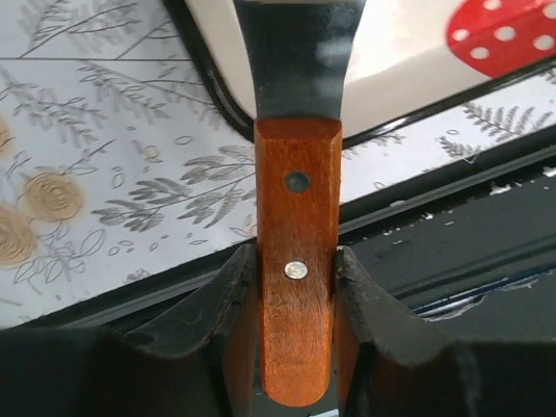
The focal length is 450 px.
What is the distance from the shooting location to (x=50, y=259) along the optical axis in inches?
9.61

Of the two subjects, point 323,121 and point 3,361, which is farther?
point 323,121

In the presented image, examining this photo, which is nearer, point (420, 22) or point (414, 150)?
point (420, 22)

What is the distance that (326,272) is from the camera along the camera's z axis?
134mm

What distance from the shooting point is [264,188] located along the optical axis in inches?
4.71

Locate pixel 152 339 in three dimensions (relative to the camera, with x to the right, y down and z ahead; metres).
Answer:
(-0.020, 0.021, 0.073)

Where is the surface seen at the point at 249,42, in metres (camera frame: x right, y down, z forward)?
(-0.006, -0.039, 0.104)

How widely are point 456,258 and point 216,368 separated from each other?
0.206 m

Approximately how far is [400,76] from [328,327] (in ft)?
0.372

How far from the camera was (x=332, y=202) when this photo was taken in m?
0.121

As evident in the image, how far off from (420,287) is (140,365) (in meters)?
0.231

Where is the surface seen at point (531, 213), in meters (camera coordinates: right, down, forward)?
(0.135, 0.003, 0.229)

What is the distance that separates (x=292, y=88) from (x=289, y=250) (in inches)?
1.81

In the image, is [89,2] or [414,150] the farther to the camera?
[414,150]

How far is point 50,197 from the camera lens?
226 millimetres

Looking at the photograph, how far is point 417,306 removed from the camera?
25.9 cm

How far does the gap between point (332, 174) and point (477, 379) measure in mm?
86

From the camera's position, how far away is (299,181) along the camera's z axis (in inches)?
4.62

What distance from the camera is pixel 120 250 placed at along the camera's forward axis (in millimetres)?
241

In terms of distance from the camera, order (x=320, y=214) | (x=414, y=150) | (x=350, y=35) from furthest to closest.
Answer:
1. (x=414, y=150)
2. (x=320, y=214)
3. (x=350, y=35)

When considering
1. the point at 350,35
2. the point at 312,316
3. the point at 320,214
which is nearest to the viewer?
the point at 350,35

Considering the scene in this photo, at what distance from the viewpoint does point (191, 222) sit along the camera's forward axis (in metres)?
0.232

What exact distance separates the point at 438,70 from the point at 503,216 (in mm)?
90
